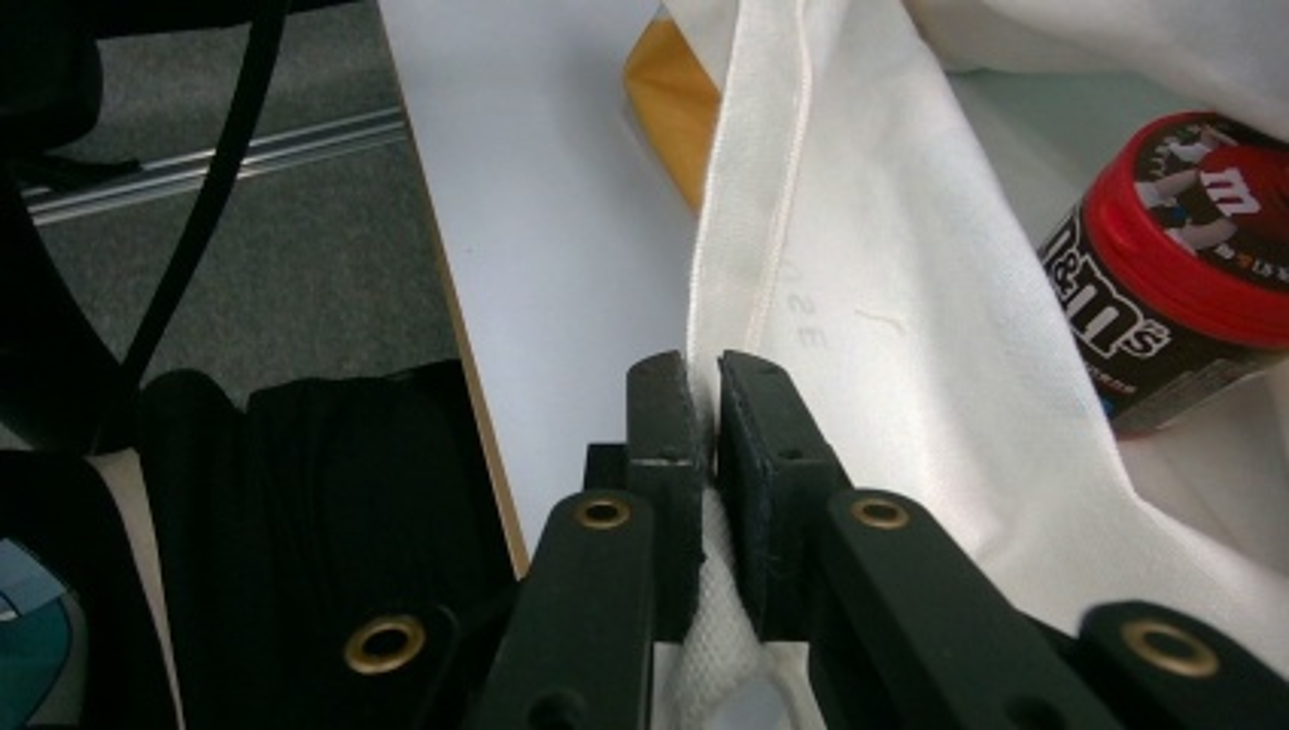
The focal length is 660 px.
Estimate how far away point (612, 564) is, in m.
0.065
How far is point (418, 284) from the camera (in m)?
1.063
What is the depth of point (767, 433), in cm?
8.4
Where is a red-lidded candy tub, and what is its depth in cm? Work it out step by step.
Location: (1178, 272)
Endpoints: (1135, 135), (1240, 378)
Span in the image = √((1240 − 1135)² + (378 − 135)²) = 265 px
Real span ≈ 6.7 cm
Distance from the camera = focal length × real span ÷ span in the image = 660 × 6.7 ÷ 265 = 16.7 cm
